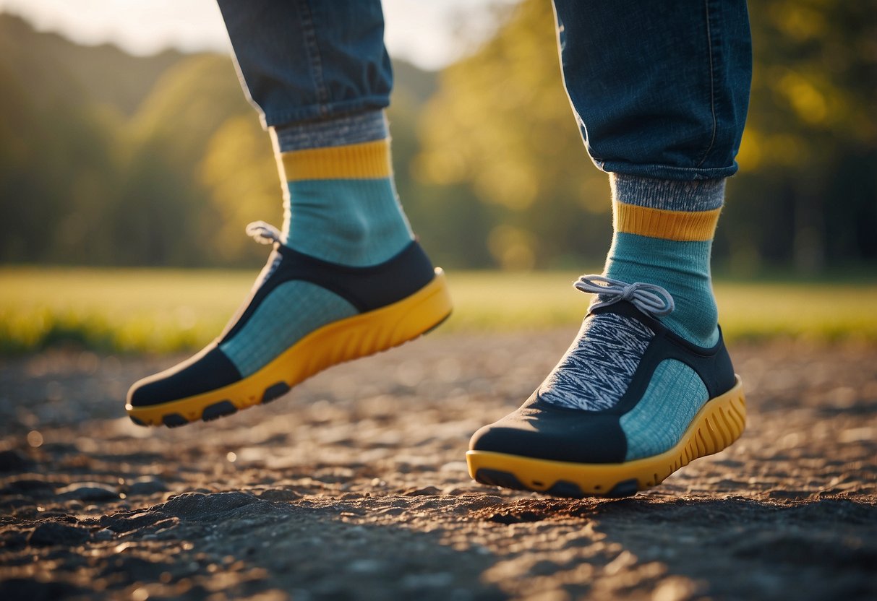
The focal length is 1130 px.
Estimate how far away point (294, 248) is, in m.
1.021
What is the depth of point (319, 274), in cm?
101.0
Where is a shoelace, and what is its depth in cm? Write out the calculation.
Position in the image: (627, 292)
Edges: (573, 282), (674, 305)
Apparent size = √((674 − 573)² + (305 − 282)²) = 104 px
True size ≈ 7.9 cm
Distance from the camera = focal length × true size ÷ apparent size = 1130 × 7.9 ÷ 104 = 85.8 cm
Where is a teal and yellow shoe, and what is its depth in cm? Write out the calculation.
Position in the image: (312, 350)
Edges: (128, 414), (439, 269)
Apparent size = √((439 − 128)² + (414 − 269)²) = 343 px
True size ≈ 30.6 cm
Distance from the camera = focal length × true size ÷ apparent size = 1130 × 30.6 ÷ 343 = 100.8 cm
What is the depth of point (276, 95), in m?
0.964
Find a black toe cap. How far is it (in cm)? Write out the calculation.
Position in the image: (555, 435)
Edges: (476, 432), (625, 439)
Apparent size = √((625 − 476)² + (439 − 432)²) = 149 px
True size ≈ 10.5 cm
Distance from the camera = focal length × true size ÷ apparent size = 1130 × 10.5 ÷ 149 = 79.6 cm
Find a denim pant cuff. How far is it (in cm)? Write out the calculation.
Position in the image: (666, 171)
Edges: (597, 167), (734, 173)
Apparent size = √((734 − 597)² + (173 − 167)²) = 137 px
True size ≈ 10.3 cm
Distance from the camera = focal length × true size ÷ apparent size = 1130 × 10.3 ÷ 137 = 85.0 cm
